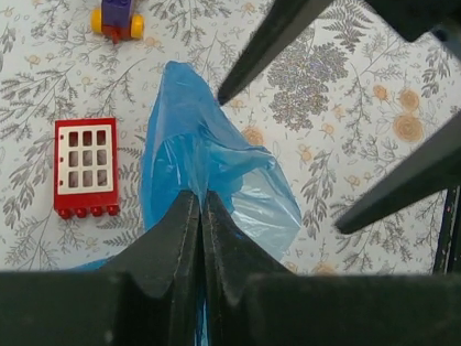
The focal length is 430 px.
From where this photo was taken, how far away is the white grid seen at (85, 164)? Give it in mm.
445 millimetres.
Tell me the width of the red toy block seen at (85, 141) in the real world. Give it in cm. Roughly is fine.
6 centimetres.
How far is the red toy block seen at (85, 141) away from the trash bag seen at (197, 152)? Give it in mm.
323 millimetres.
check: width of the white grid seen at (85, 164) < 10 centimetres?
Yes.
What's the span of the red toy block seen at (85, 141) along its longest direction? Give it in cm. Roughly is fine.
10 centimetres.
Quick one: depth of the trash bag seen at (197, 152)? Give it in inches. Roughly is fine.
6 inches.
